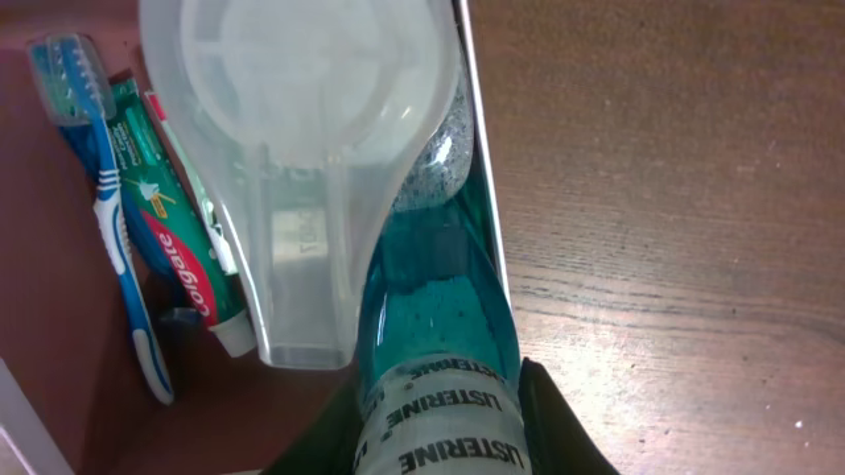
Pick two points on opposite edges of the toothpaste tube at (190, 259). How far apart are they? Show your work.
Physical span: about 13.8 cm
Edges: (116, 109), (238, 355)
Span in pixels = sqrt((238 - 116)^2 + (355 - 109)^2) = 275 px
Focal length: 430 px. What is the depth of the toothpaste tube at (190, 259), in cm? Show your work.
Depth = focal length * physical span / span in pixels = 430 * 13.8 / 275 = 21.6 cm
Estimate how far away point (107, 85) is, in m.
0.191
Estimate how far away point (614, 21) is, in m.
0.194
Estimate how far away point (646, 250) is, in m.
0.231
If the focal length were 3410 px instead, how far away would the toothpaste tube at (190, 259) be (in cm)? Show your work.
Depth = focal length * physical span / span in pixels = 3410 * 13.8 / 275 = 171.1 cm
